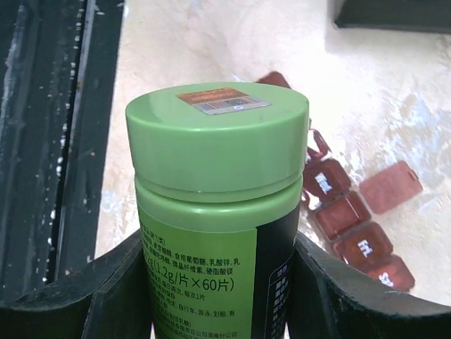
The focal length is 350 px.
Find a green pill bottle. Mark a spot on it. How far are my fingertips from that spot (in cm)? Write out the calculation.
Where the fingertips would meet: pixel (220, 231), depth ≈ 14.9 cm
Green pill bottle: pixel (219, 148), depth ≈ 7.6 cm
Ahead = object depth − fingertip depth = 7.6 − 14.9 = -7.3 cm
Right of the fingertips ≈ 0.1 cm
Down from the fingertips ≈ -2.7 cm
Distance = √(ahead² + right² + down²) = √((-7.3)² + 0.1² + (-2.7)²) = 7.8 cm
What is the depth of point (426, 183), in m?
0.285
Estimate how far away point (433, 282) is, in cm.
27.5
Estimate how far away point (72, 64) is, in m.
0.332
